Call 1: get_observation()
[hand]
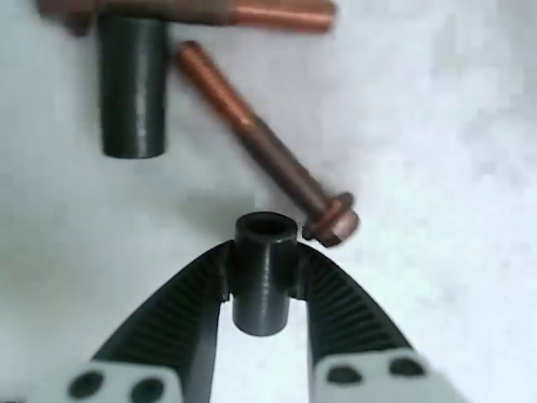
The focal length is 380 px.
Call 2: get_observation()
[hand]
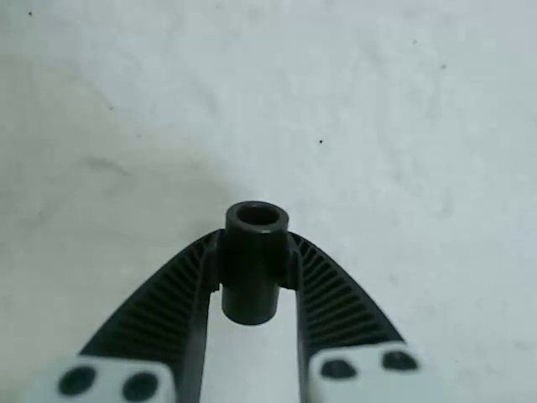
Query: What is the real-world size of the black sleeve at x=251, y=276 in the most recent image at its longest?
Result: 4.2 cm
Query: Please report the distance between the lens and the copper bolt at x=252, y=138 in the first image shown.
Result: 11.2 cm
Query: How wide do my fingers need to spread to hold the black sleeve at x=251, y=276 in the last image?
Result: 2.3 cm
